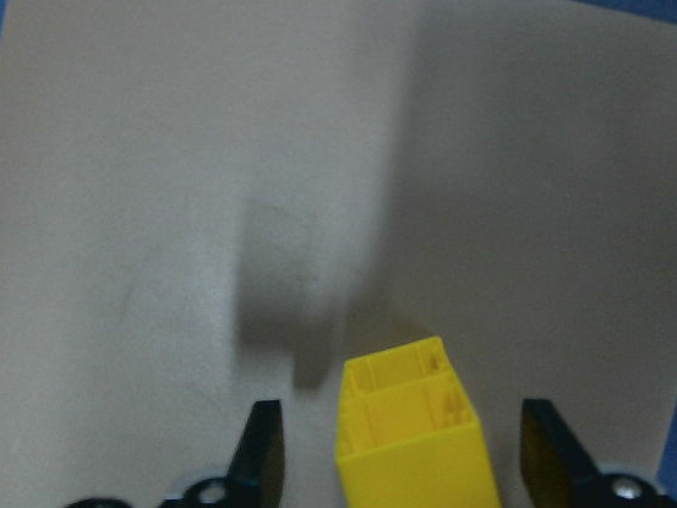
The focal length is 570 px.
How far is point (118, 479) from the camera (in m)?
0.186
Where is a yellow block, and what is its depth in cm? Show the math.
Position in the image: (414, 427)
Opposite edges: (336, 454), (477, 419)
Size in pixels = sqrt((477 - 336)**2 + (454 - 419)**2) = 145 px
Real size ~ 3.2 cm
Depth = focal length * real size / size in pixels = 570 * 3.2 / 145 = 12.6 cm
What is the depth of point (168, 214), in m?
0.179
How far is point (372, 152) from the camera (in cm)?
17.7
